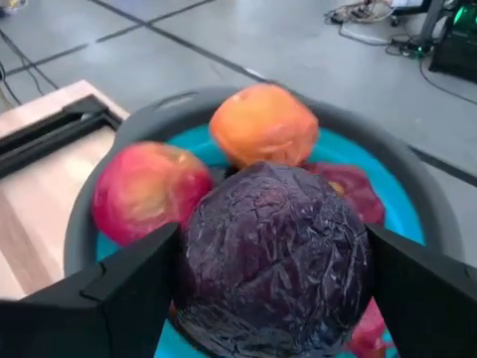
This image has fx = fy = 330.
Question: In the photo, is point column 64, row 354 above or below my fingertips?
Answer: Point column 64, row 354 appears below the fingertips in the photo.

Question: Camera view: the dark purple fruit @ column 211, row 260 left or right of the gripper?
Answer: Should be left.

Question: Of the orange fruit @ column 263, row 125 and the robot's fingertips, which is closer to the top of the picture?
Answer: The orange fruit @ column 263, row 125 is closer to the top edge than the robot's fingertips.

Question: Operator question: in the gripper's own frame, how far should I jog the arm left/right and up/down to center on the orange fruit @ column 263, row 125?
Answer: Go 1 mm to the right and 23 mm up.

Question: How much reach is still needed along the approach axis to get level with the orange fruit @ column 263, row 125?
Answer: Approx. 74 mm.

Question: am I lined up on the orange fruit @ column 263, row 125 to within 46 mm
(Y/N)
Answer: Y.

